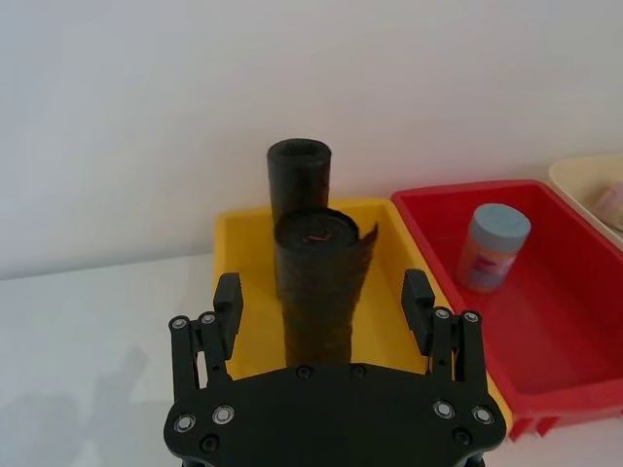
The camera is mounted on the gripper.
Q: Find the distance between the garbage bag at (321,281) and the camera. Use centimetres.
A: around 20.8 centimetres
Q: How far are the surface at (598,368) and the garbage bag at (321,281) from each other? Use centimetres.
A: around 29.4 centimetres
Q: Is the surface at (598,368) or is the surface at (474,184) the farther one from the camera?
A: the surface at (474,184)
